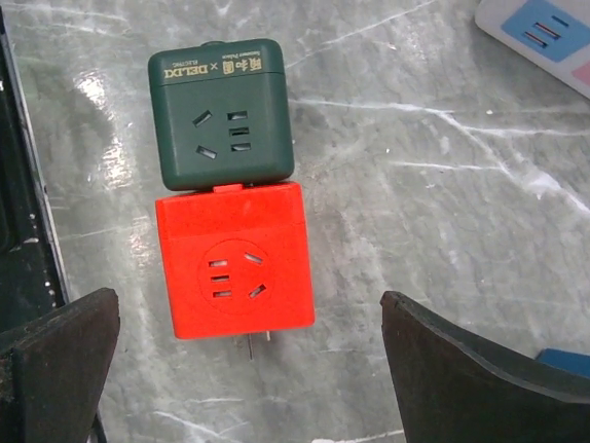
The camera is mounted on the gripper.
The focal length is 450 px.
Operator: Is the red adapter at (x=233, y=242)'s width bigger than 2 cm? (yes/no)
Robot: yes
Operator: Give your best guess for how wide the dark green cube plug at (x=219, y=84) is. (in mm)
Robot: Best guess: 55 mm.
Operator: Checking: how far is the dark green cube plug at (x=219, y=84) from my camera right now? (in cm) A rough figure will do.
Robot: Depth: 18 cm.
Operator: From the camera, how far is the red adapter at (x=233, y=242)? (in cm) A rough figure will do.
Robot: Roughly 18 cm.
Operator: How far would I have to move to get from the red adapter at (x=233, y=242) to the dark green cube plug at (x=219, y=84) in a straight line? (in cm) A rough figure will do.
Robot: Approximately 6 cm.
